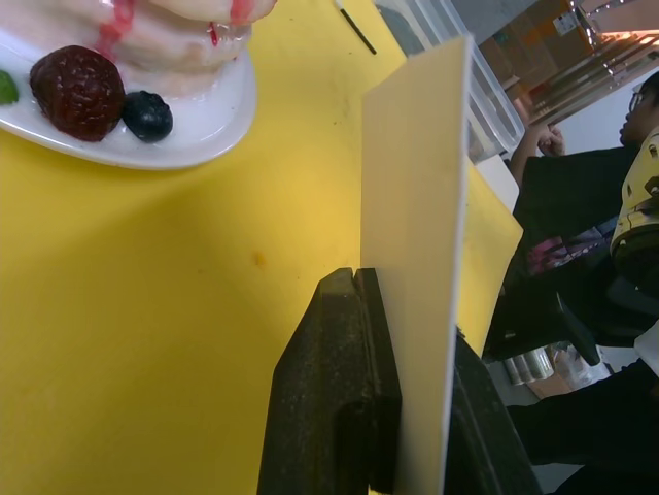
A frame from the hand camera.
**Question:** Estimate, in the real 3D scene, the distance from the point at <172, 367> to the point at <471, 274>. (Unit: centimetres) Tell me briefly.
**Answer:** Close to 21.6 centimeters.

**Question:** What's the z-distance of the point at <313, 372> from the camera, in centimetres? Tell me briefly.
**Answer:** Around 6.2 centimeters.

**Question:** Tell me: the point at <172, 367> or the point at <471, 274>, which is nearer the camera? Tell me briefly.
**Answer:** The point at <172, 367> is the nearer one.

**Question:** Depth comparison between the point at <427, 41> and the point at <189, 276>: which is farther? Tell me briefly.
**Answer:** It's the point at <427, 41>.

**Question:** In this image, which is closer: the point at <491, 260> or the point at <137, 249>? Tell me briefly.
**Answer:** The point at <137, 249> is in front.

